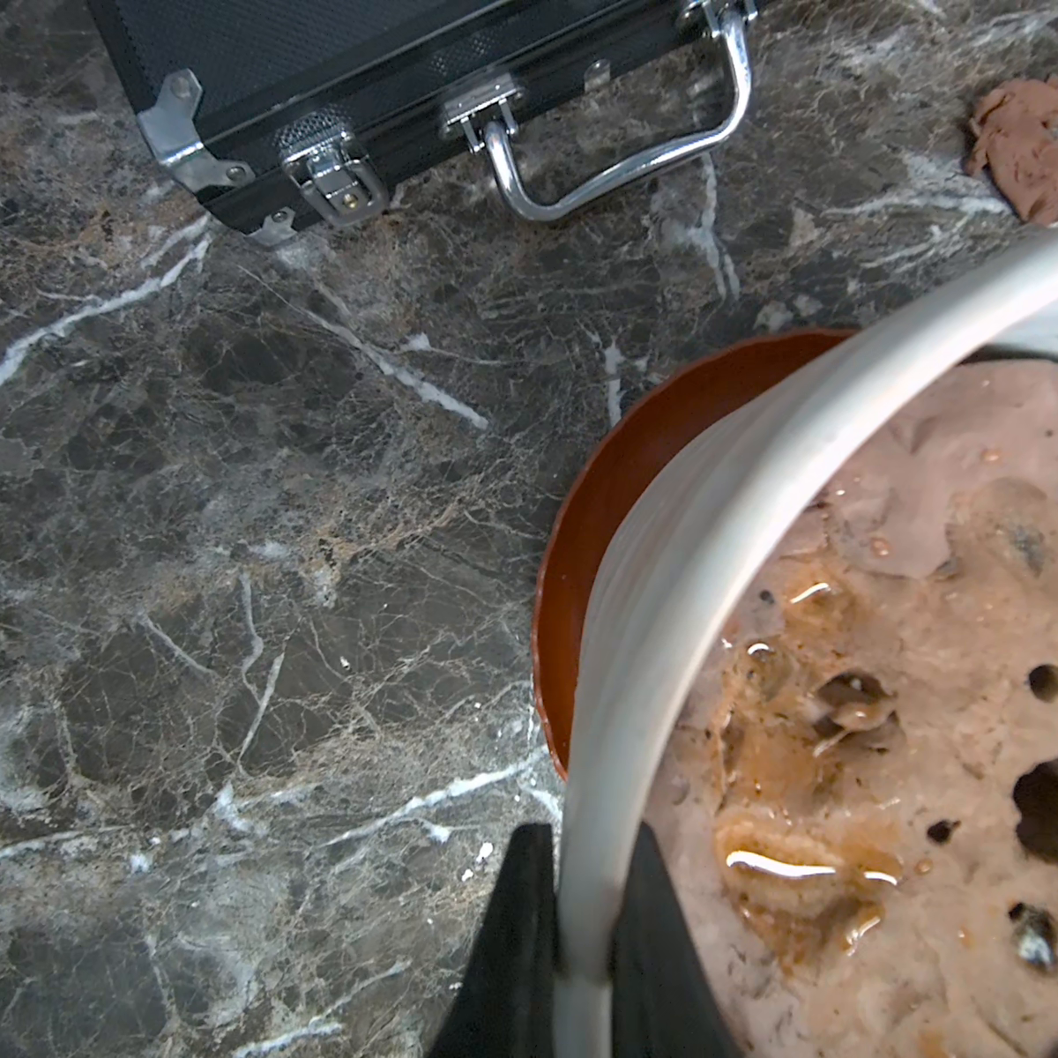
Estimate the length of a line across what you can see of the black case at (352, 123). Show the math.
Real size ~ 20.1 cm
Opposite edges: (137, 123), (740, 123)
Size in the image = 740 - 137 = 603 px
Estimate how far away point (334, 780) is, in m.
0.244
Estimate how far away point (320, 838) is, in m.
0.244
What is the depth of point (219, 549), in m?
0.241
